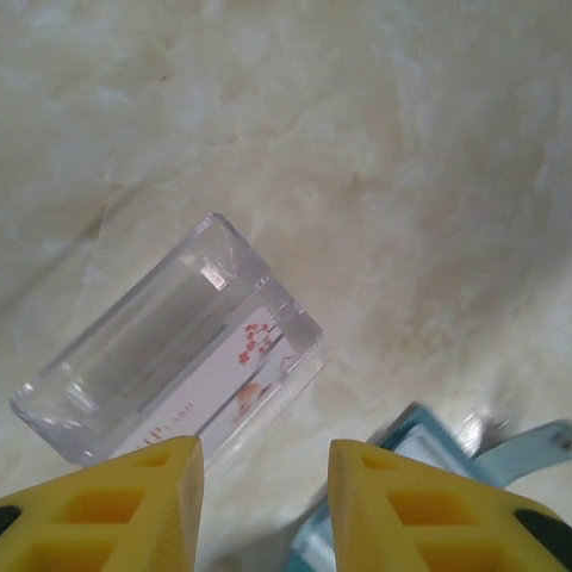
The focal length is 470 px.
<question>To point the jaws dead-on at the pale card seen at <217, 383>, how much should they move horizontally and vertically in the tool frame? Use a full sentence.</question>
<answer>Aligning the claw with the pale card seen at <217, 383> in the gripper frame takes 2.1 cm to the left and 5.1 cm down.</answer>
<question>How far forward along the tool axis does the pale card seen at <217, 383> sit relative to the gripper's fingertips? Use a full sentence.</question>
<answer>The gripper's remaining advance to be level with the pale card seen at <217, 383> is 9.3 cm.</answer>
